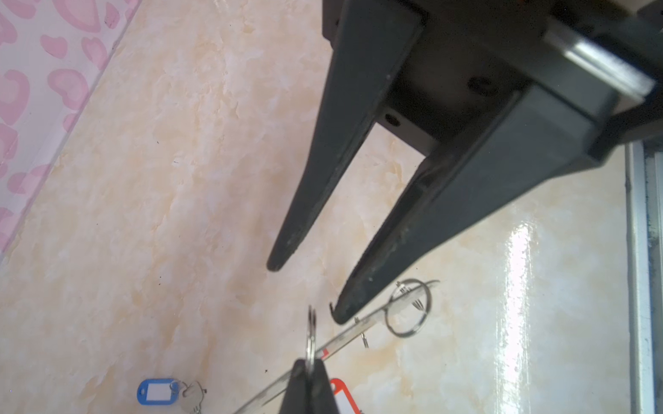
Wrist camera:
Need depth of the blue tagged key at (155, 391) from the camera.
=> Looks like 0.279 m.
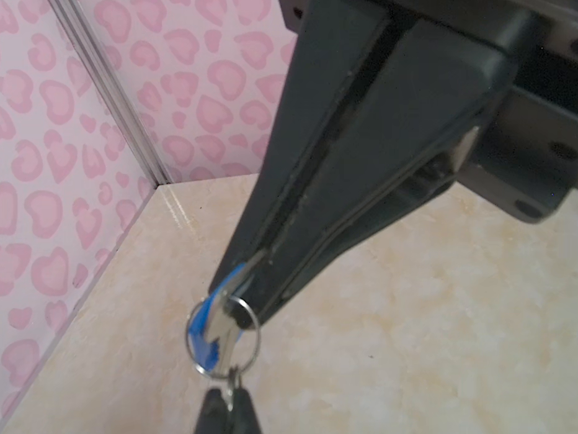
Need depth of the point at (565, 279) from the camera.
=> Looks like 0.456 m.
